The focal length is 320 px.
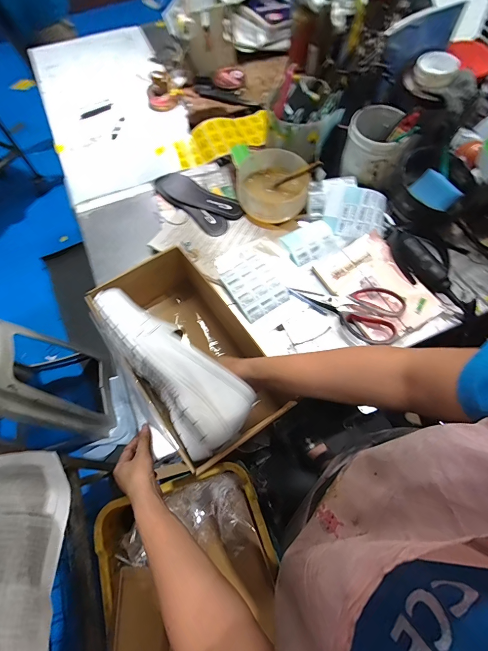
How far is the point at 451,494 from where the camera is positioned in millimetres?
195

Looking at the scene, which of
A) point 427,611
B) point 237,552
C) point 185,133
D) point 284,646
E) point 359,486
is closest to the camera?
point 427,611

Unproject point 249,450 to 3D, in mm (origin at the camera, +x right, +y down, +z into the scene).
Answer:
(13, 283, 724)

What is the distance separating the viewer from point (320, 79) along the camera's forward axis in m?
0.648

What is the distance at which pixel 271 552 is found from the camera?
68.7 centimetres

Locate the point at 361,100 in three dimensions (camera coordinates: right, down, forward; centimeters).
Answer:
(25.1, -48.0, 67.9)

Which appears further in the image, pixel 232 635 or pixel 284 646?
pixel 232 635

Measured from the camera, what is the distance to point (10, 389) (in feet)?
2.666

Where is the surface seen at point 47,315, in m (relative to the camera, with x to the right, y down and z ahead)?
(-0.940, -0.046, 1.529)

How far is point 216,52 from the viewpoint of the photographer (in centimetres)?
86.3

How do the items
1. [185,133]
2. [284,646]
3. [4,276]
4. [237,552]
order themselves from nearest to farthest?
[284,646]
[237,552]
[185,133]
[4,276]

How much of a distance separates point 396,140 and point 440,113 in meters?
0.088

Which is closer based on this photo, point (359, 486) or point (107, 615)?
point (359, 486)

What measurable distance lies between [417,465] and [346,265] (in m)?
0.473

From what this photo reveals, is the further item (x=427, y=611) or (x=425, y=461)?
(x=425, y=461)

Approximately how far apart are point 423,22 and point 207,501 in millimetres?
1101

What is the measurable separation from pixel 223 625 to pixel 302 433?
936 millimetres

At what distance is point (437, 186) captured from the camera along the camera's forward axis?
66.3 cm

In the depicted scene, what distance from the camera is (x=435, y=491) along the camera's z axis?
0.206m

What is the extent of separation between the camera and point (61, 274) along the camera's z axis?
1625 millimetres

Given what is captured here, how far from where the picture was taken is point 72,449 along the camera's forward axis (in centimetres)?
116.9

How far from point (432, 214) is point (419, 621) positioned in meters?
0.656

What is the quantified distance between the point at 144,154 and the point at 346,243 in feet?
1.806
